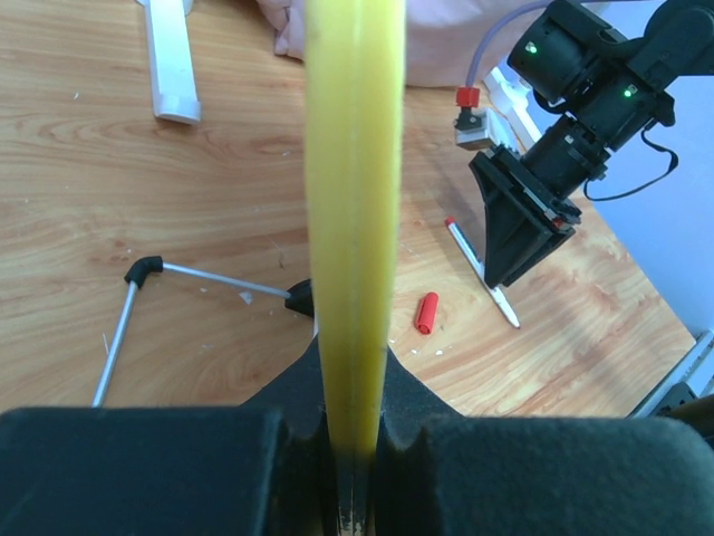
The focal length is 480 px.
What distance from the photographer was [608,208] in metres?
0.801

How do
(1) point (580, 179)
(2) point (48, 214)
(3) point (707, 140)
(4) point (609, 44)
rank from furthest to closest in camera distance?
1. (3) point (707, 140)
2. (1) point (580, 179)
3. (4) point (609, 44)
4. (2) point (48, 214)

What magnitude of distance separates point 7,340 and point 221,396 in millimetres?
113

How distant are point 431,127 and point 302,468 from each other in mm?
598

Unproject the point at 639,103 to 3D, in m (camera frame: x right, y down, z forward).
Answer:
(0.221, -0.129, 0.374)

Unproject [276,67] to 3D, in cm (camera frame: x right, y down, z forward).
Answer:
(-8.3, -20.6, 49.6)

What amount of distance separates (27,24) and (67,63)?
1.65 inches

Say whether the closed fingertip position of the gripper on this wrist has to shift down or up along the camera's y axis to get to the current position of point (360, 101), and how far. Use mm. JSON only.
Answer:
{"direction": "up", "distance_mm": 37}

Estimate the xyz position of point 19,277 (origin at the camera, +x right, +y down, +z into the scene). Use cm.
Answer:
(-18.3, 0.5, 25.8)

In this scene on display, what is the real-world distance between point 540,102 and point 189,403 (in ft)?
1.267

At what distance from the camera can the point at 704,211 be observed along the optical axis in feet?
2.311

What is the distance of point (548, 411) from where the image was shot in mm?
426

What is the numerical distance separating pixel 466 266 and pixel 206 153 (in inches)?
10.43

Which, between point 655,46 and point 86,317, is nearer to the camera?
point 86,317

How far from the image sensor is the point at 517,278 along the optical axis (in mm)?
475

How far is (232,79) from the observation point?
44.8 centimetres

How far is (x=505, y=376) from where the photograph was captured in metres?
0.423

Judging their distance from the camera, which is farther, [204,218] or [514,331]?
[514,331]

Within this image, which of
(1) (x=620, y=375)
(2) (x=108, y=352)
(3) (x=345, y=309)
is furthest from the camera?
(1) (x=620, y=375)

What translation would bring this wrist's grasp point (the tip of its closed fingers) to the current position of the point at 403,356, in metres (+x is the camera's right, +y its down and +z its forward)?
(0.037, 0.049, 0.223)

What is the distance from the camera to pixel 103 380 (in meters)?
0.252

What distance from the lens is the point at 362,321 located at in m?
0.060

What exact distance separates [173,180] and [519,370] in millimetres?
333

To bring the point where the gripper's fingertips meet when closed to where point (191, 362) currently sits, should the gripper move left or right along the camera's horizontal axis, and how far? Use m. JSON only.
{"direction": "left", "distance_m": 0.097}

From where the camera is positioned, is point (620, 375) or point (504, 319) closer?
point (504, 319)

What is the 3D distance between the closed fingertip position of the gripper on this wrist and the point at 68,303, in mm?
197

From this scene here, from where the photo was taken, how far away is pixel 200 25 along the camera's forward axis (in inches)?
18.39
